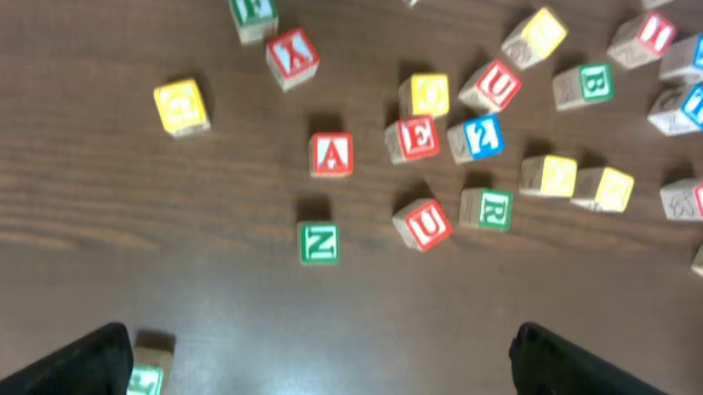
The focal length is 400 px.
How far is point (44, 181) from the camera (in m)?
0.293
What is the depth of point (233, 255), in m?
0.312
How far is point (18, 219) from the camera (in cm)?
29.0
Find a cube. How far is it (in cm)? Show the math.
Location: (331, 154)
Edge pixels: (331, 132), (331, 177)
Size in the image = 177 - 132 = 45 px
True size ≈ 3.3 cm
Distance from the camera = focal length × true size / size in the image = 400 × 3.3 / 45 = 29.3 cm
